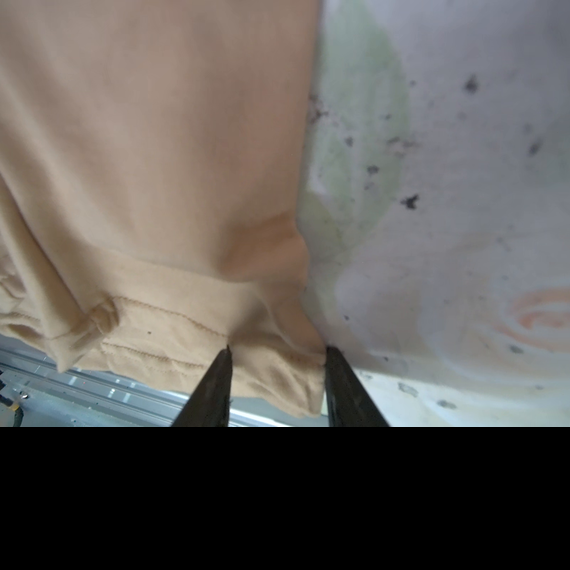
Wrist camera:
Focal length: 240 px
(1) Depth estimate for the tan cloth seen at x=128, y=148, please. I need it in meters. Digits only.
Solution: 0.060
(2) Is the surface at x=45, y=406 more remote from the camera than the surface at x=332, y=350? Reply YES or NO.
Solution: YES
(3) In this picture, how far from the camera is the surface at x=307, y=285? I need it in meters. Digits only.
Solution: 0.080
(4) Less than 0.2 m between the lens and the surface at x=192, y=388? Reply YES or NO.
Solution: YES
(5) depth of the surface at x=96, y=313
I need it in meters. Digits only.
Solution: 0.105
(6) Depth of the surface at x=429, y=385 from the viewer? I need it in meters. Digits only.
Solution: 0.088
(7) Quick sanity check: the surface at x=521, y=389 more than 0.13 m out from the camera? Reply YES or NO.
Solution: NO
